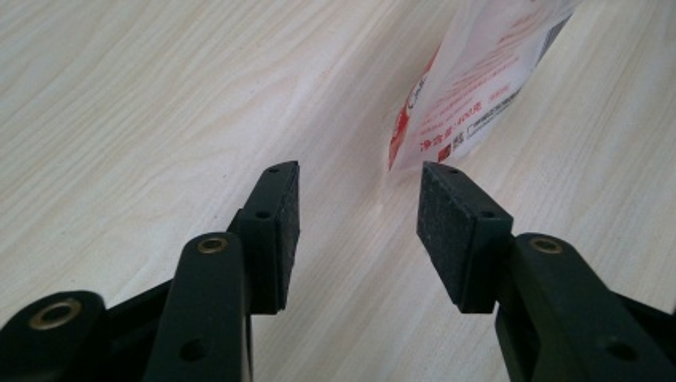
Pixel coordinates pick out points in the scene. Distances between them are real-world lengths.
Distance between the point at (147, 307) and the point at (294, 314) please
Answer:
0.097 meters
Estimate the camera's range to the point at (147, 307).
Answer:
0.068 meters
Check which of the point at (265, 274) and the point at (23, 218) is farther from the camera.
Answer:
The point at (23, 218)
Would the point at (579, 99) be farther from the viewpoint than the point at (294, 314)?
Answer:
Yes
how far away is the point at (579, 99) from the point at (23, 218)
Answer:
0.308 meters
